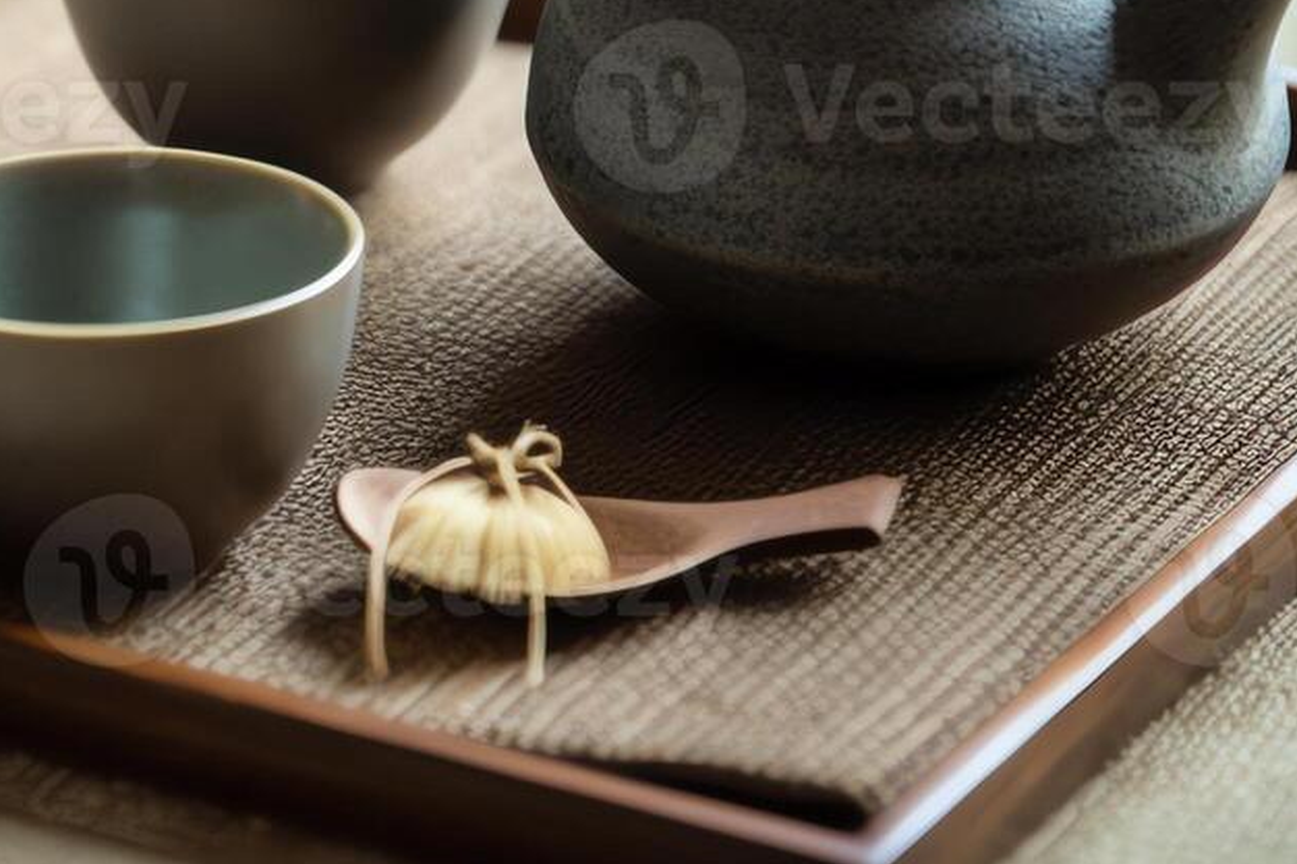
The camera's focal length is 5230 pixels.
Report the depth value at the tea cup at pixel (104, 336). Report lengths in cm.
74.5

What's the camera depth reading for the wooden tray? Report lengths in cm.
73.6

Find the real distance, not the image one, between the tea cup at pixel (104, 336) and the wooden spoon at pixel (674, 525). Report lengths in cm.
9.8

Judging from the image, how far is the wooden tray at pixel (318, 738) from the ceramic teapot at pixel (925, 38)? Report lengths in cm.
14.9

